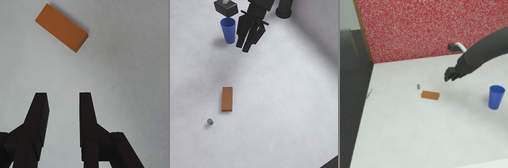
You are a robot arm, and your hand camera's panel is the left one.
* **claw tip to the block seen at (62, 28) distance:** 18.8 centimetres.
